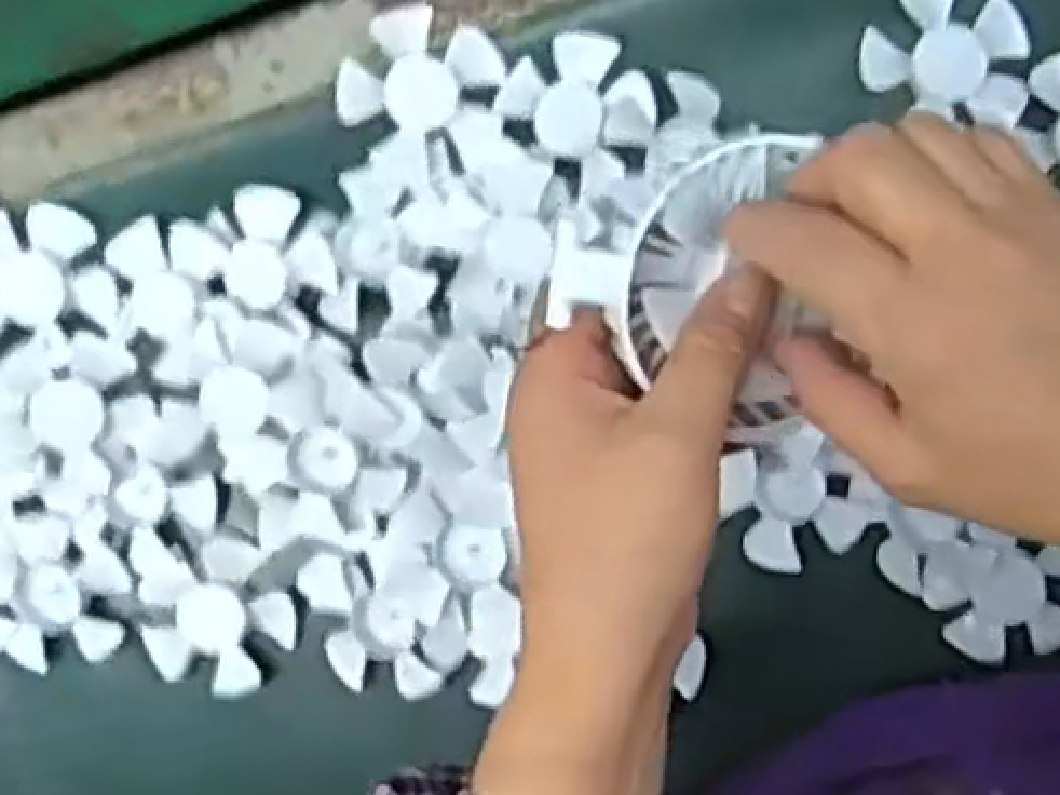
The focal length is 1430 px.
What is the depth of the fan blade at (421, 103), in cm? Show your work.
Opposite edges: (415, 4), (415, 179)
Real size: about 7.8 cm
Apparent size = 179 - 4 = 175 px
Depth = focal length * real size / apparent size = 1430 * 7.8 / 175 = 63.7 cm
